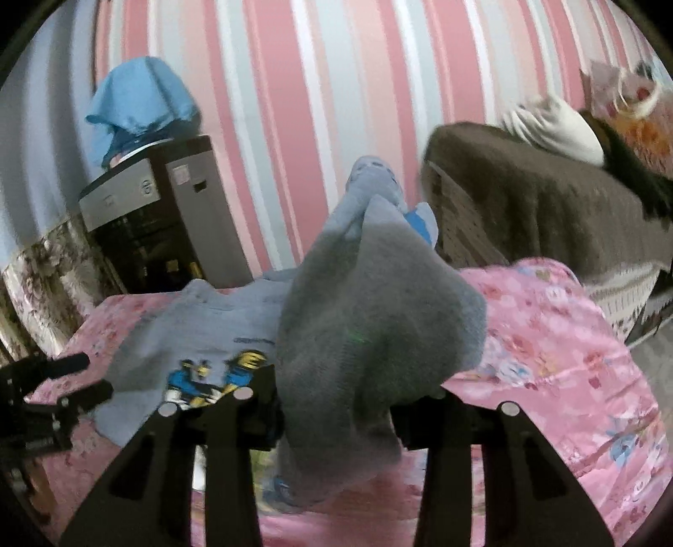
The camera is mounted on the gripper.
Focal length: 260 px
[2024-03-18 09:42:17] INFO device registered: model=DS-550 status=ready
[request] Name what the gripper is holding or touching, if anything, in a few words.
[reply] a piece of grey fabric
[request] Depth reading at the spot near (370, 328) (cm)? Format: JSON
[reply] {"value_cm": 7.2}
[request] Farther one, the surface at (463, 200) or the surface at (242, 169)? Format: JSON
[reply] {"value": "surface at (242, 169)"}
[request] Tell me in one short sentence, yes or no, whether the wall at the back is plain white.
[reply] No, the wall has colorful vertical stripes.
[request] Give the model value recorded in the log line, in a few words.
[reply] DS-550
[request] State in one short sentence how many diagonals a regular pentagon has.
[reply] A regular pentagon has five diagonals.
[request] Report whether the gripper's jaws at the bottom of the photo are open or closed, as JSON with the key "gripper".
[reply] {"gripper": "open"}
